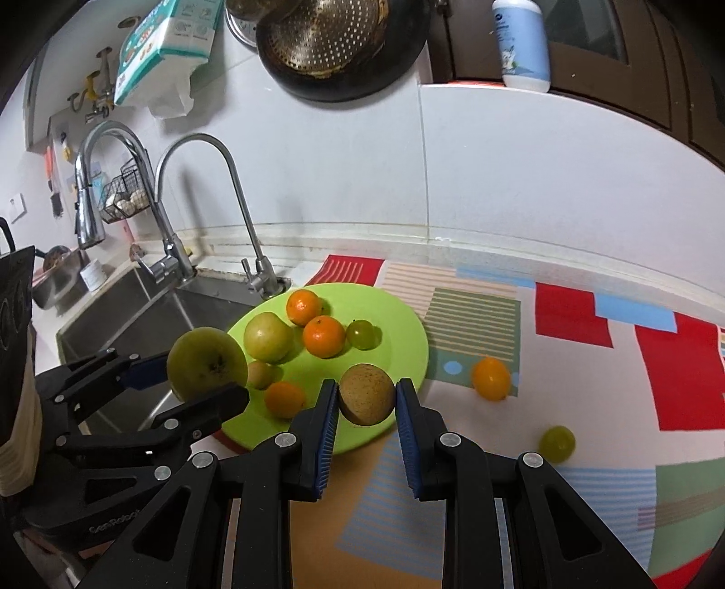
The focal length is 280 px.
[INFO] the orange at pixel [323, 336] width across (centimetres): 4.0
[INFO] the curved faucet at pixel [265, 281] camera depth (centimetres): 38.9
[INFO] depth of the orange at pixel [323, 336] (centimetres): 25.4
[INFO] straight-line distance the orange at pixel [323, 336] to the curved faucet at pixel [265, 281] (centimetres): 18.5
